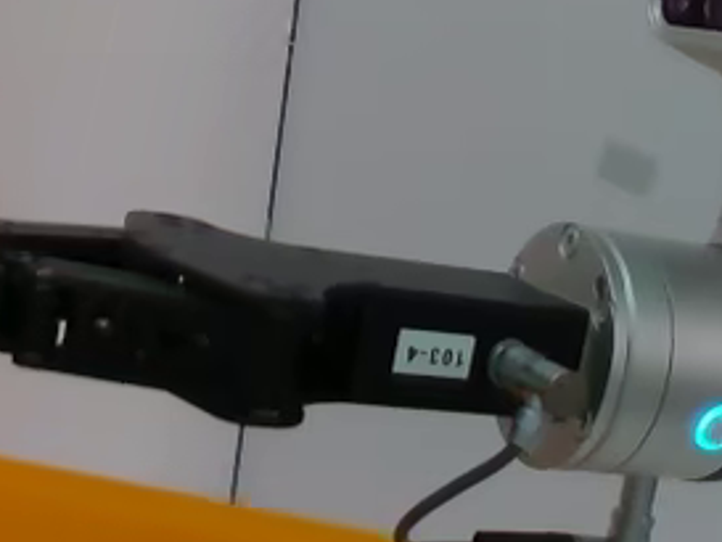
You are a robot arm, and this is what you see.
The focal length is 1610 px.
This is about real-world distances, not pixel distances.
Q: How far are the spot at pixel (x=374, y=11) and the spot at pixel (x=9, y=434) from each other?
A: 30.7 centimetres.
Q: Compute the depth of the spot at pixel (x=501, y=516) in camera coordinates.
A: 83.2 centimetres.
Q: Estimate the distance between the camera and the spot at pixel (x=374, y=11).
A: 87.0 centimetres.
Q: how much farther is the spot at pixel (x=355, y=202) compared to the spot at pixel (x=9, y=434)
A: 16.7 centimetres.
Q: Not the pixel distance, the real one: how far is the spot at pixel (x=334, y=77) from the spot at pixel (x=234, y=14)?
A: 7.2 centimetres.
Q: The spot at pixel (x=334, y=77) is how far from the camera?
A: 87.9 centimetres.
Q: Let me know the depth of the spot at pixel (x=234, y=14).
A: 83.4 centimetres.
